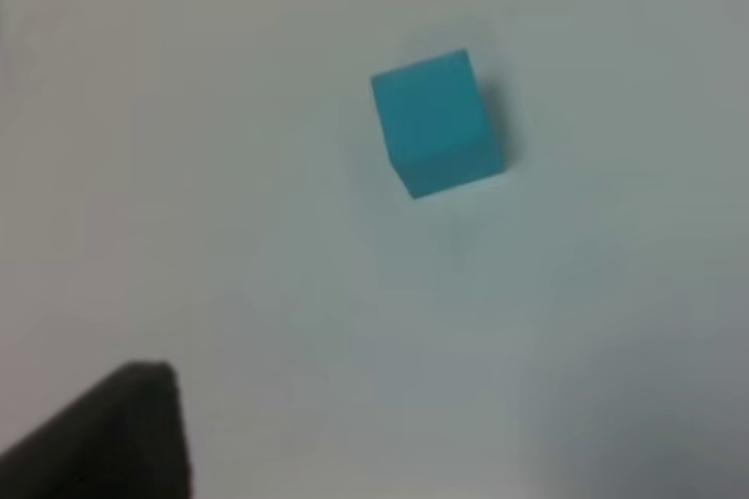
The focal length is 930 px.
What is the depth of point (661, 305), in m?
0.343
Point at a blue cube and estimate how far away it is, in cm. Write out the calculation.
Location: (433, 121)
Endpoints: (416, 63), (456, 185)
Apparent span = sqrt((456 - 416)^2 + (185 - 63)^2) = 128 px
Real span: about 5.1 cm
Depth = focal length * real span / apparent span = 930 * 5.1 / 128 = 37.1 cm
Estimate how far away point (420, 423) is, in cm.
33.8
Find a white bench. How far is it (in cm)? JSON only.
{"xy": [720, 32], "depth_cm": 38.8}
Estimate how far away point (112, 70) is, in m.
0.427
